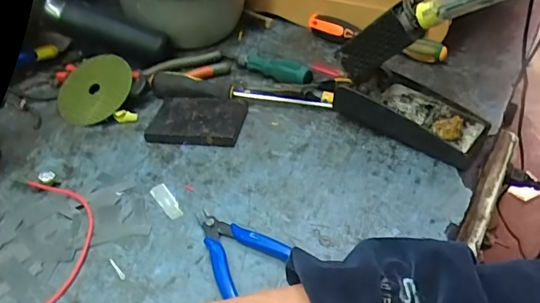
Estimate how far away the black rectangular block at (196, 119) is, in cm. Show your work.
Opposite edges: (153, 119), (243, 124)
Physical span ≈ 10.7 cm
Apparent span = sqrt((243 - 153)^2 + (124 - 119)^2) = 90 px
Focal length ≈ 470 px
Distance from the camera = focal length * physical span / apparent span = 470 * 10.7 / 90 = 55.9 cm
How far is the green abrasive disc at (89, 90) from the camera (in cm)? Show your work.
Opposite edges: (59, 88), (131, 88)
Physical span ≈ 9.1 cm
Apparent span = 131 - 59 = 72 px
Distance from the camera = focal length * physical span / apparent span = 470 * 9.1 / 72 = 59.4 cm
